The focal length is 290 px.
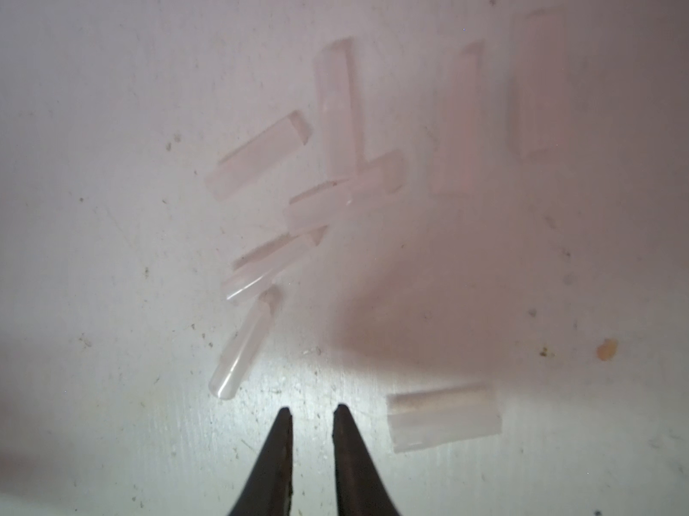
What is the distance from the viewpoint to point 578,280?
0.370ft

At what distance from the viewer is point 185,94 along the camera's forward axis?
4.69 inches

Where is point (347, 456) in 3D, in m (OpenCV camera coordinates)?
(0.000, 0.049, 0.077)

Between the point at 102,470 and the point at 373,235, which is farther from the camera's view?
the point at 102,470

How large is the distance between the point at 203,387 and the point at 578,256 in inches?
6.41

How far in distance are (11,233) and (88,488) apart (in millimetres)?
136

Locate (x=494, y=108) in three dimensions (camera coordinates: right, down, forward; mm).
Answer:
(53, -50, 110)

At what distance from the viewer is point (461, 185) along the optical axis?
4.46 inches

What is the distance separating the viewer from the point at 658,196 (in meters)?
0.108

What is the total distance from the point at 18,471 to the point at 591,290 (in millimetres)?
300

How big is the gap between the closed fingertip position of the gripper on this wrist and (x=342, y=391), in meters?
0.032

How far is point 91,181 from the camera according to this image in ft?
0.418

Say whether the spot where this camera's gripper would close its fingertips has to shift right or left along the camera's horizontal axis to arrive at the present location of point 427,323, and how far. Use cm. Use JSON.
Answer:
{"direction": "right", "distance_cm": 4.2}

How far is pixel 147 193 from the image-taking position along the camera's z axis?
125 mm

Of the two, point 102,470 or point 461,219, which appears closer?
point 461,219

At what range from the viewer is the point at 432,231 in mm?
116

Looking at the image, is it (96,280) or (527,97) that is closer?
(527,97)

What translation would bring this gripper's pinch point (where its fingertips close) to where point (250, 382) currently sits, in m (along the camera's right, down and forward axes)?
(-0.035, 0.003, 0.035)

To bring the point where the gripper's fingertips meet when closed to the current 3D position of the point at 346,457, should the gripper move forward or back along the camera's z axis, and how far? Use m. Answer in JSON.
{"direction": "back", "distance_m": 0.018}

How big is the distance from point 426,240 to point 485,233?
0.021m

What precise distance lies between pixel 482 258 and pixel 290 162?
0.083m

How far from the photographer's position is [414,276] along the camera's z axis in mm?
118

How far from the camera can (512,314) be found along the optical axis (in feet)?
0.381

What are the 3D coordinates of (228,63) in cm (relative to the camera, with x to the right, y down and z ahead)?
(-4.9, -7.6, 11.6)

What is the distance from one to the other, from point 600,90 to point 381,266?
91 millimetres
